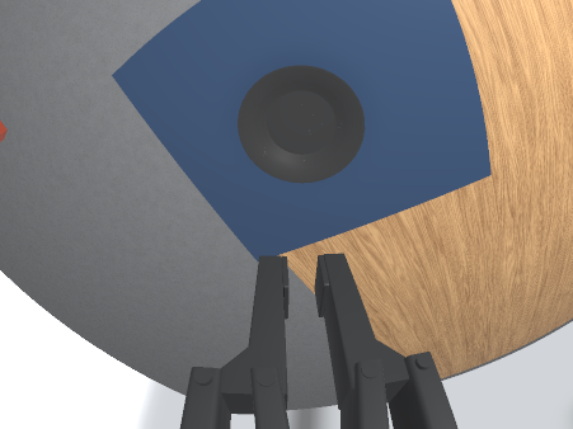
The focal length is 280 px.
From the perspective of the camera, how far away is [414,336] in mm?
681

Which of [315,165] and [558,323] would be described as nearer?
[315,165]

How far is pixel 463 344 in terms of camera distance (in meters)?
0.728

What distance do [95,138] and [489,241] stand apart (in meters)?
1.739

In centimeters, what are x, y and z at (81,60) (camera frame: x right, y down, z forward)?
(-101.1, -77.6, 100.9)

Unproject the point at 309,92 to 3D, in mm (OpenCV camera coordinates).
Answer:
(29, -147, 319)

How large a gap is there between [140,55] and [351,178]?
13.18 inches

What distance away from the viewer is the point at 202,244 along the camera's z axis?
173.0 centimetres

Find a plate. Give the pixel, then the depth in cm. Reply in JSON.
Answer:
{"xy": [301, 123], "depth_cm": 34.5}

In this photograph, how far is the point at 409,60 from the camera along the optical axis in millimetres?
286

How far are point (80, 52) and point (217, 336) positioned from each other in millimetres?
2550

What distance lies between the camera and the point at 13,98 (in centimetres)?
108.7

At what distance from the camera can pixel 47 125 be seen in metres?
1.222

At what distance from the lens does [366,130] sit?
34.8cm

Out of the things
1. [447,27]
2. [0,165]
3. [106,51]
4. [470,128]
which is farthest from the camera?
[0,165]

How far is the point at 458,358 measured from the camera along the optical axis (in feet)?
2.624

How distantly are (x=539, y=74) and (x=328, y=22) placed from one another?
1.053 ft
